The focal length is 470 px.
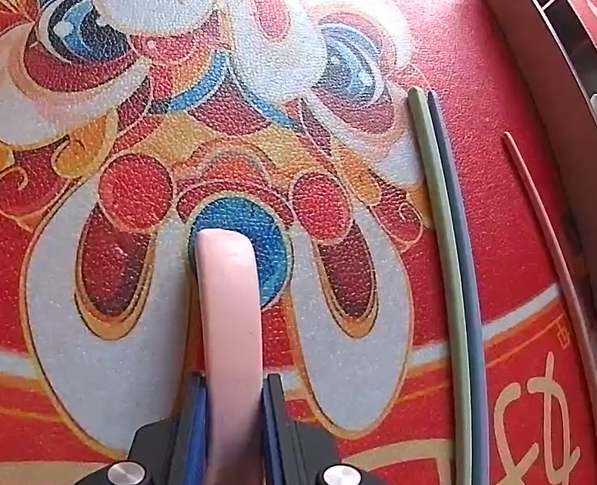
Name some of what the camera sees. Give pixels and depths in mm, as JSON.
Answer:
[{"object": "pink spoon", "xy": [231, 446], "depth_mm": 108}]

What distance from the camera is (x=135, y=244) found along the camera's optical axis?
133 millimetres

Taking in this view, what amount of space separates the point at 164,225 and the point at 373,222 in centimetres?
7.9

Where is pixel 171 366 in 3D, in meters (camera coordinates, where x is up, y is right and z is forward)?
(-0.035, -0.035, 0.125)

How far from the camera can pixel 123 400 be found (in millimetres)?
116

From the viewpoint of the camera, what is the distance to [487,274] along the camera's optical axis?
19.6 centimetres

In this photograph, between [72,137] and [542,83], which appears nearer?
[72,137]

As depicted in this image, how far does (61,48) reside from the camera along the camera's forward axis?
0.145 meters

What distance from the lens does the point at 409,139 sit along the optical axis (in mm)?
202

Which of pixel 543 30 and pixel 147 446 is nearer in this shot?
pixel 147 446

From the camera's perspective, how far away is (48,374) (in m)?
0.109

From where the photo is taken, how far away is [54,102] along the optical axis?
0.449 ft

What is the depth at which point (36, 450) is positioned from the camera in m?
0.100

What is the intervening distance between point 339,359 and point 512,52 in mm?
269

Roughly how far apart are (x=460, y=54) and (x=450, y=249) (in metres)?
0.141

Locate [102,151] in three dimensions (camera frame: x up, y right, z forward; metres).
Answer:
(0.030, -0.062, 0.138)

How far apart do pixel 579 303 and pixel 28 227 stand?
263mm

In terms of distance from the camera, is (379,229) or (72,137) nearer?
(72,137)
